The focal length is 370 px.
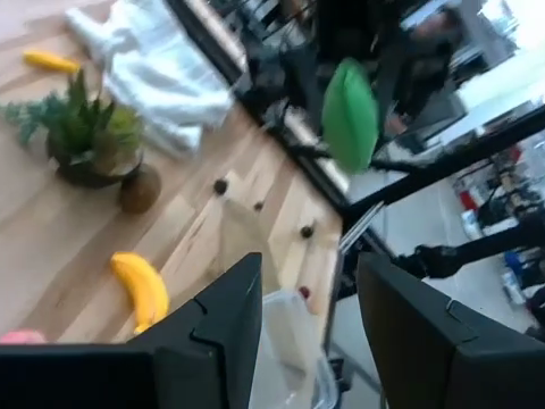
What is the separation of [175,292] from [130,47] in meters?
0.385

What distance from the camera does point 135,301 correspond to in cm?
41.7

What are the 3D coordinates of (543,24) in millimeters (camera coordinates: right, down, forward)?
(2949, -1960, 3898)

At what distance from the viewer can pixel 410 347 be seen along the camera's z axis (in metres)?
0.072

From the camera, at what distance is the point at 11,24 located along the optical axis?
1.546 ft

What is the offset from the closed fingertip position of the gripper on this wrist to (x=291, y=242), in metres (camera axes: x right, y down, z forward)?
(0.024, 0.055, 0.615)

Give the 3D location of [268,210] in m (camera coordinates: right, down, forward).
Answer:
(-0.007, 0.012, 0.716)

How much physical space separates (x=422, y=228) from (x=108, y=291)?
4.251 m

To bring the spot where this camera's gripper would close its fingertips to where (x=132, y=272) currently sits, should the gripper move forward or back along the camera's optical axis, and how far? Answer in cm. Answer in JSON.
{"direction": "forward", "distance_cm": 30.7}

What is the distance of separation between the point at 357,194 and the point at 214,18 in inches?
22.36

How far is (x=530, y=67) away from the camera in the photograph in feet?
13.156

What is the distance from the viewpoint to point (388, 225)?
3.476 meters

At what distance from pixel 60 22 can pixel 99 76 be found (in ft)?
0.301

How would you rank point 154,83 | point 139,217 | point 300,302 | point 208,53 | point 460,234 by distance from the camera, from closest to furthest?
point 139,217, point 300,302, point 154,83, point 208,53, point 460,234

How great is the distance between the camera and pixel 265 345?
0.542 meters

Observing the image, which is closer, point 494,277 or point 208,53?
point 208,53

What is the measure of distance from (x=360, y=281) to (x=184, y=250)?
17.40 inches

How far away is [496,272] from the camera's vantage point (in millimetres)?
5392

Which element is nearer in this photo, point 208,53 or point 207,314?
point 207,314

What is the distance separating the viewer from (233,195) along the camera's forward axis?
0.652m

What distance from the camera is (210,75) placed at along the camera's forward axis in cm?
69.3

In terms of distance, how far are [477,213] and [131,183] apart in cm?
595.1

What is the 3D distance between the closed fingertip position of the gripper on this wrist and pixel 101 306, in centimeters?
35.9

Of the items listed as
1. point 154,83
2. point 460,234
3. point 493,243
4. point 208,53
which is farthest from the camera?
point 460,234

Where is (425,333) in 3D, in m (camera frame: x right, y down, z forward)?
(0.028, 0.024, 0.066)

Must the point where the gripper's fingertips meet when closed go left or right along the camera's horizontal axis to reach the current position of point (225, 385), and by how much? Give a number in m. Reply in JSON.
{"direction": "left", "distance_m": 0.021}
